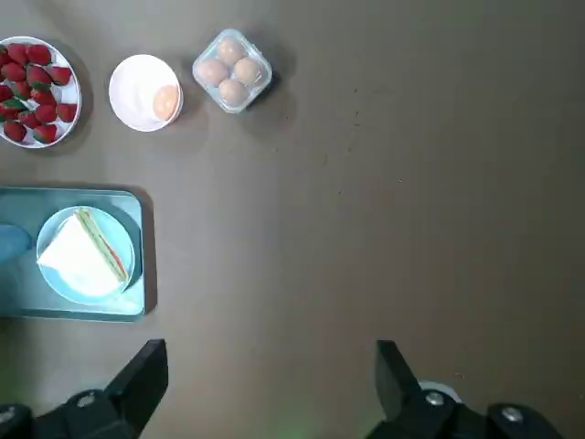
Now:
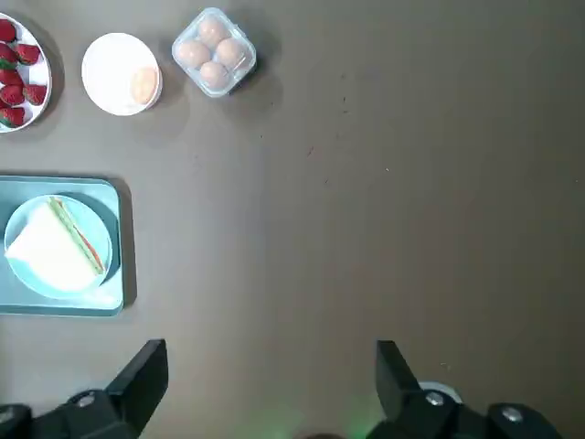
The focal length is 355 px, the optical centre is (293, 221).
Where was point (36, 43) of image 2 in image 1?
[68, 65]
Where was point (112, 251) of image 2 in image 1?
[135, 260]
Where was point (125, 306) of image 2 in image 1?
[147, 312]
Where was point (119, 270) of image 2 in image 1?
[141, 277]
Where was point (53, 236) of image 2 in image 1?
[81, 245]
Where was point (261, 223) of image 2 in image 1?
[277, 232]
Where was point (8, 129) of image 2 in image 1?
[41, 145]
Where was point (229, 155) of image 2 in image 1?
[246, 168]
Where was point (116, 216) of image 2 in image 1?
[139, 225]
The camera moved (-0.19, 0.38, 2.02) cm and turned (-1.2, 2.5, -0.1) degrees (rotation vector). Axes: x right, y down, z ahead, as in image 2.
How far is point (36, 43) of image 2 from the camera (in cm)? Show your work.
In image 1: (68, 65)
Lens distortion: small
Without the rotation = (68, 65) rotated by (1.2, -2.5, 0.1) degrees = (44, 51)
Shift in x = 44 - 36 = 8 px, too small to triangulate
Depth by eye ≈ 55.6 cm
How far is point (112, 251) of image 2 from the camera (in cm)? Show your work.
In image 1: (135, 260)
Lens distortion: small
Without the rotation = (135, 260) rotated by (1.2, -2.5, 0.1) degrees = (116, 253)
Shift in x = 116 - 112 = 4 px, too small to triangulate
Depth by eye ≈ 61.5 cm
